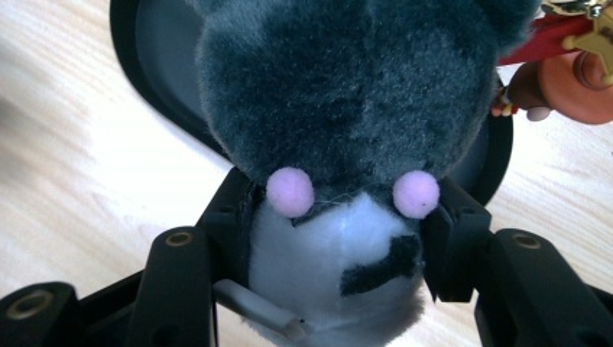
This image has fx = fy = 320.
distance from camera to the grey-and-white plush toy at (x=347, y=130): 7.1 centimetres.
larger camera distance the black oval tray at (x=133, y=58) or the point at (x=288, y=194): The black oval tray at (x=133, y=58).
the point at (x=292, y=180) observed depth: 7.2 centimetres.
camera-to-point at (x=294, y=213) distance: 7.4 centimetres.
estimated depth of the point at (x=350, y=247): 7.8 centimetres.
the point at (x=116, y=302) → the grey-and-white plush toy at (x=347, y=130) length: 6.2 centimetres.
